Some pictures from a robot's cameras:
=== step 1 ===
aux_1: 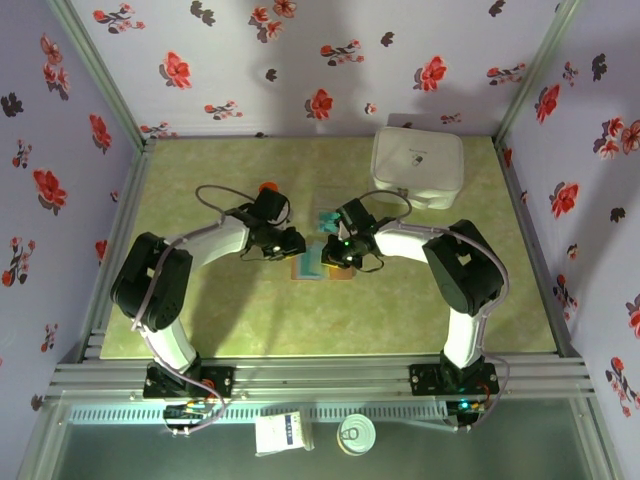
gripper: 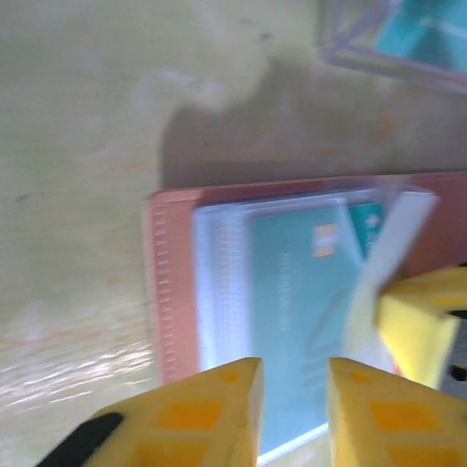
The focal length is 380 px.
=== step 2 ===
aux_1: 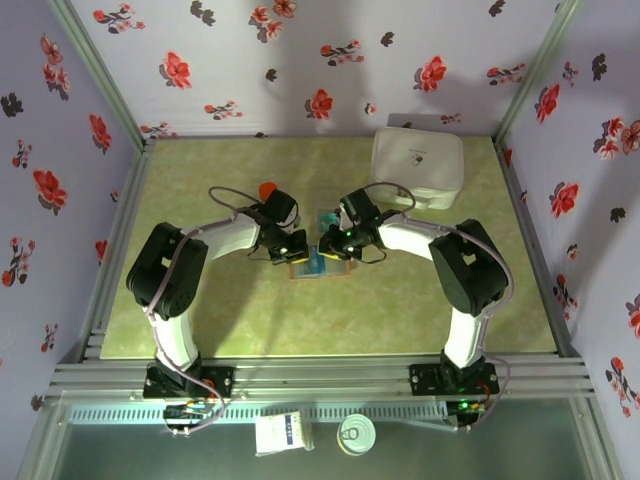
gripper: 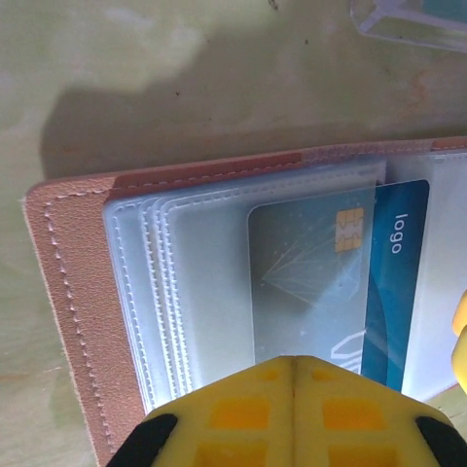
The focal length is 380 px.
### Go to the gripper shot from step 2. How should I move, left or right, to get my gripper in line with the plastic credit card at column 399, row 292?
right

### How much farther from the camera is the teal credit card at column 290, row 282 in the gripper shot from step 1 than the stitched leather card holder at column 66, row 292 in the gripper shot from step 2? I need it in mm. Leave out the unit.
44

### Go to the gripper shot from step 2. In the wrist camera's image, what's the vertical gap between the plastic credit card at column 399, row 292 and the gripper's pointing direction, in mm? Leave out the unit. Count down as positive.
-2

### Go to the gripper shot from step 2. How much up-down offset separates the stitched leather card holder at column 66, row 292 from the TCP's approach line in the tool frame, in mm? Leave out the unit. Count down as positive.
-22

